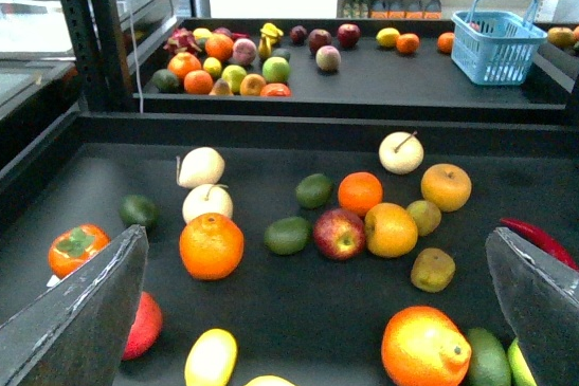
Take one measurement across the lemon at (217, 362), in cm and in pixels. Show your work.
True size ≈ 6.1 cm
Opposite edges: (185, 362), (236, 362)
Size in the image = 236 - 185 = 51 px
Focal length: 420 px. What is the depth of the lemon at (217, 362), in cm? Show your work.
Depth = focal length × true size / size in the image = 420 × 6.1 / 51 = 50.2 cm
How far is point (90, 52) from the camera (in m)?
0.923
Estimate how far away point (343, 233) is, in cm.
66.6
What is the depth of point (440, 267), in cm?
62.4
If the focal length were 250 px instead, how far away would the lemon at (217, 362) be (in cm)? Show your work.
Depth = focal length × true size / size in the image = 250 × 6.1 / 51 = 29.9 cm
